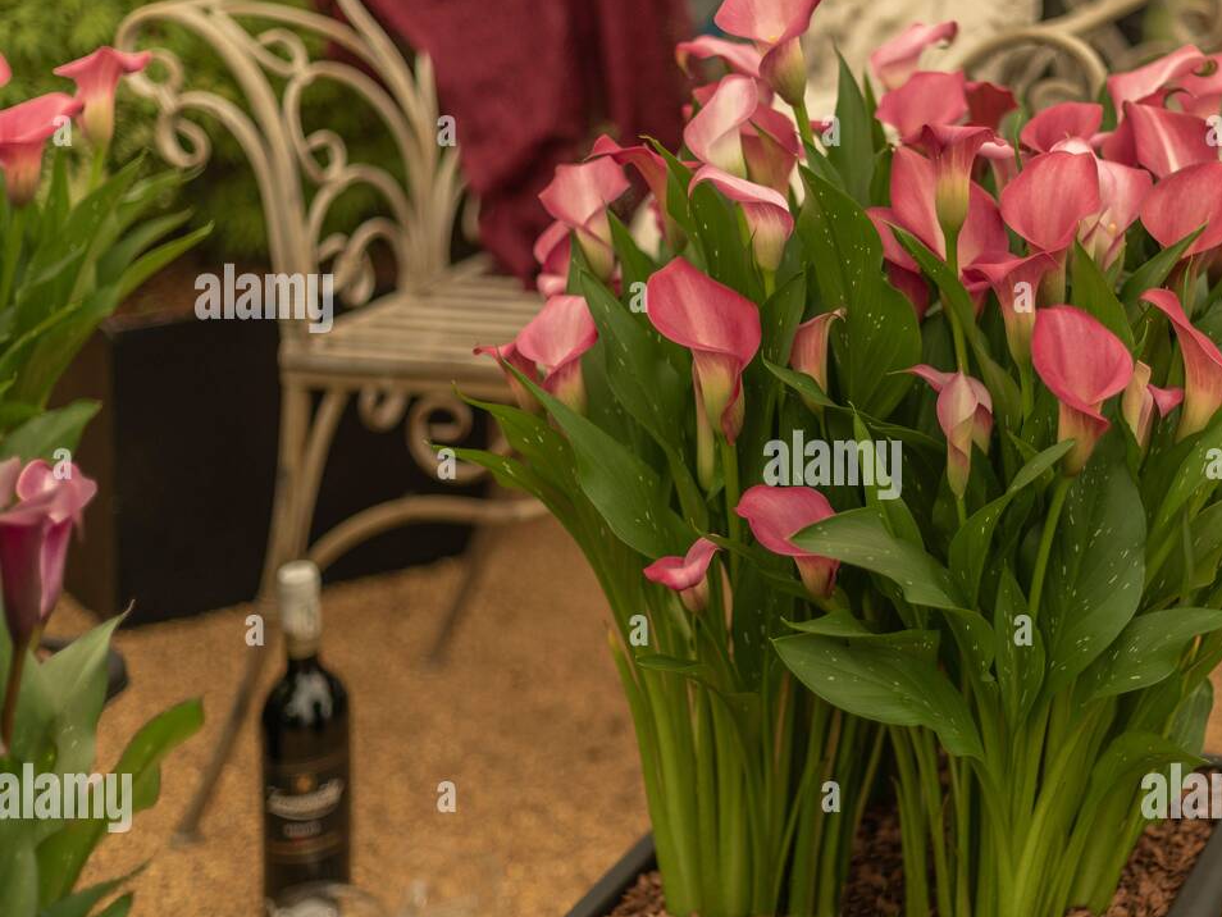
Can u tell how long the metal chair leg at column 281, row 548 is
~0.45 meters

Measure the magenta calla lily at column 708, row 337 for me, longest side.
~0.11 meters

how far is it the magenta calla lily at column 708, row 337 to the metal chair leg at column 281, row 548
~1.25 meters

